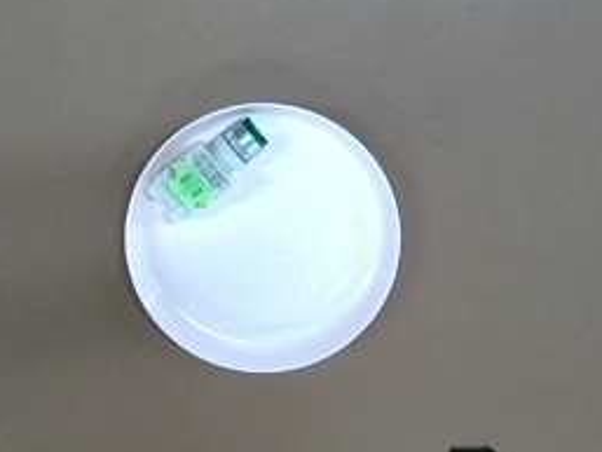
- How far from the camera would you say the spot at pixel column 336, row 73 is? Answer in a sentence.
- Relative to the camera, the spot at pixel column 336, row 73 sits at a depth of 61 cm.
- How far from the camera would you say the pink plate located at column 296, row 286 is? Answer in a sentence.
- Relative to the camera, the pink plate located at column 296, row 286 sits at a depth of 63 cm.
- How far from the camera would you say the spot at pixel column 272, row 8 is? Answer in a sentence.
- Relative to the camera, the spot at pixel column 272, row 8 sits at a depth of 59 cm.
- How far from the camera would you say the spot at pixel column 568, row 167 is? Answer in a sentence.
- Relative to the camera, the spot at pixel column 568, row 167 sits at a depth of 63 cm.
- How far from the camera would you say the spot at pixel column 256, row 69 is? Answer in a sentence.
- Relative to the camera, the spot at pixel column 256, row 69 sits at a depth of 60 cm.
- How far from the camera would you say the spot at pixel column 111, row 207 is? Answer in a sentence.
- Relative to the camera, the spot at pixel column 111, row 207 sits at a depth of 62 cm.
